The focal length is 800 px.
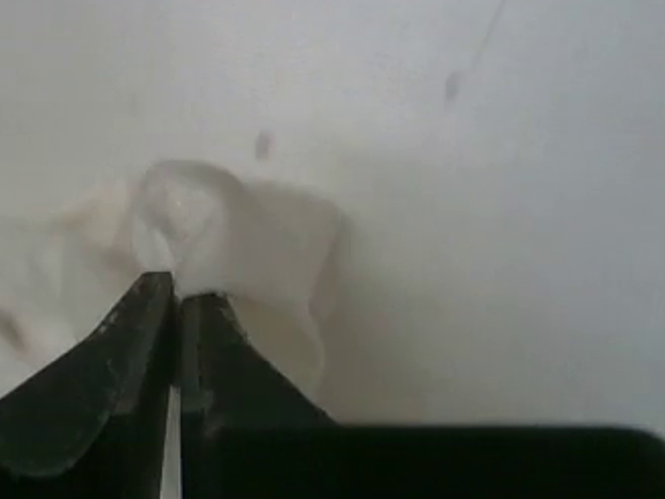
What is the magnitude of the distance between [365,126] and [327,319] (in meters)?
0.075

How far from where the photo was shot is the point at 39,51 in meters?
0.316

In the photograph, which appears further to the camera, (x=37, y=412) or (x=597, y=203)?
(x=597, y=203)

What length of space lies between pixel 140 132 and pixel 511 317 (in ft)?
0.524

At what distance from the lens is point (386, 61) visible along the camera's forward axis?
0.997ft

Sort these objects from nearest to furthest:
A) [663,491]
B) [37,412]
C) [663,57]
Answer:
[663,491]
[37,412]
[663,57]

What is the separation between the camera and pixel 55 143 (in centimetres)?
31.8

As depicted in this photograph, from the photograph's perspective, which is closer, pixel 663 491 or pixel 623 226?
pixel 663 491

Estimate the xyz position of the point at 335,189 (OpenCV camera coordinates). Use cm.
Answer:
(0.0, -2.3, 30.8)

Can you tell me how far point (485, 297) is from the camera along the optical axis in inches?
12.04

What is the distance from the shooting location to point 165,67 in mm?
312

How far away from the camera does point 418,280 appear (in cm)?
30.8

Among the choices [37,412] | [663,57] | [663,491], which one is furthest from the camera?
[663,57]

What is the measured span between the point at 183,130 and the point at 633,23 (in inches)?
6.67

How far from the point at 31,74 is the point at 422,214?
0.170 meters

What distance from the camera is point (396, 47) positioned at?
11.93 inches

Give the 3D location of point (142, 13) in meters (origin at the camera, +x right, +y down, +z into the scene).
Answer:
(-0.077, -0.096, 0.311)

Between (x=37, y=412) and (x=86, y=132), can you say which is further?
(x=86, y=132)

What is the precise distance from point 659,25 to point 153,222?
217 mm

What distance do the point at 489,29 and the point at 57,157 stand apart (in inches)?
6.99

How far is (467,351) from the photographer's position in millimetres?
308

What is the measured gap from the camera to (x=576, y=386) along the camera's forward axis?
30.5 centimetres

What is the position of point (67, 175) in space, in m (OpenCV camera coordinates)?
(-0.110, -0.031, 0.318)
